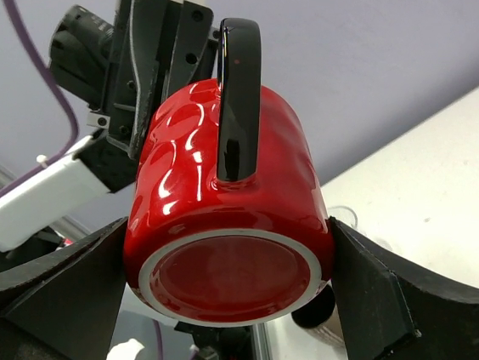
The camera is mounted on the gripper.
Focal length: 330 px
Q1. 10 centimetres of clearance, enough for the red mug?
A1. yes

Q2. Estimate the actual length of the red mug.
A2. 11.3 centimetres

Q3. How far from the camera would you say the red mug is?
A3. 12.4 centimetres

